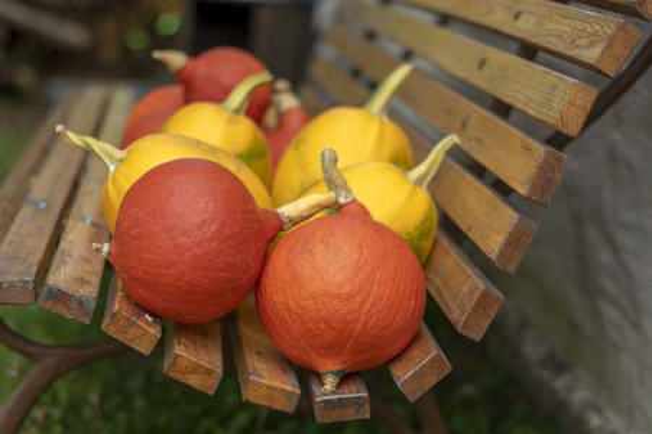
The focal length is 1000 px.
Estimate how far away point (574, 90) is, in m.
1.09
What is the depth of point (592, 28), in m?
1.10
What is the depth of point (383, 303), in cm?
101.4
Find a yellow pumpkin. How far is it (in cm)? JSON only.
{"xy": [152, 158], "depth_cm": 111.3}
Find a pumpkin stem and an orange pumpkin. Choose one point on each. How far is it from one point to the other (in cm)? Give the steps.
Pumpkin stem: at (94, 146), depth ≈ 112.6 cm
Orange pumpkin: at (195, 239), depth ≈ 99.5 cm
Difference across the image ≈ 16.6 cm
Depth difference = 112.6 − 99.5 = 13.1 cm
Total distance = √(difference across the image² + depth difference²) = √(16.6² + 13.1²) = 21.1 cm
